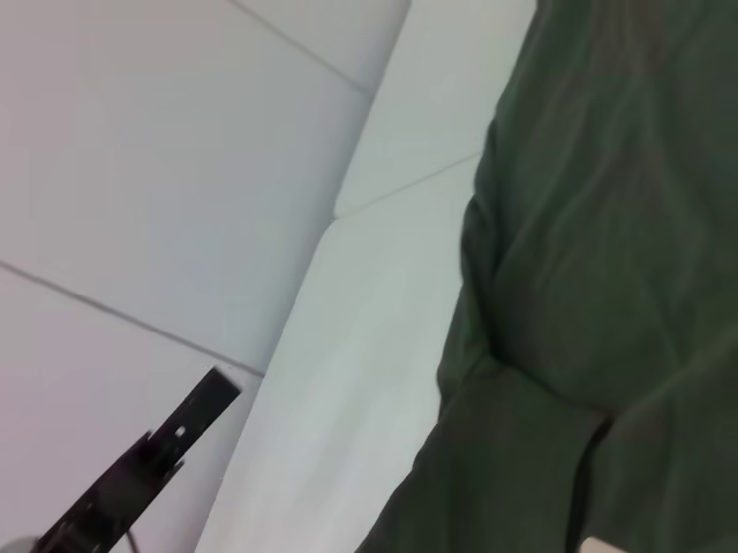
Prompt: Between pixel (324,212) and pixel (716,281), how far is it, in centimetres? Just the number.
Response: 61.5

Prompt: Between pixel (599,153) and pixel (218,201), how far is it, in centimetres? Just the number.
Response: 50.9

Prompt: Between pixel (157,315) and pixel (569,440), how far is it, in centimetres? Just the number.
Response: 55.8

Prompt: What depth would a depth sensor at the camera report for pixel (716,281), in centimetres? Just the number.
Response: 31.1

